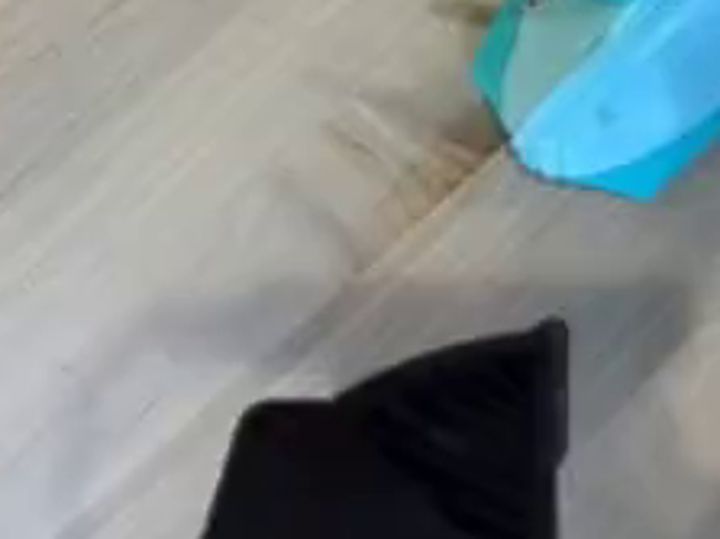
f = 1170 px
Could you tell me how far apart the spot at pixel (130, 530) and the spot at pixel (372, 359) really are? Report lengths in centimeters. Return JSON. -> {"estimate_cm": 9.2}
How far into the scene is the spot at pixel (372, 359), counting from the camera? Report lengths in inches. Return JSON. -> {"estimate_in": 15.4}
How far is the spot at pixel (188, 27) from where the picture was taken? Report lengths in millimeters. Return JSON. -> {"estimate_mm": 406}
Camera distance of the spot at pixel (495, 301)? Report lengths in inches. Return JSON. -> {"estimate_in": 15.4}
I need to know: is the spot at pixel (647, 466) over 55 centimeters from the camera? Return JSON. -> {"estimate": false}
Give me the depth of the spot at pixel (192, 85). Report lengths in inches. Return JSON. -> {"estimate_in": 15.9}
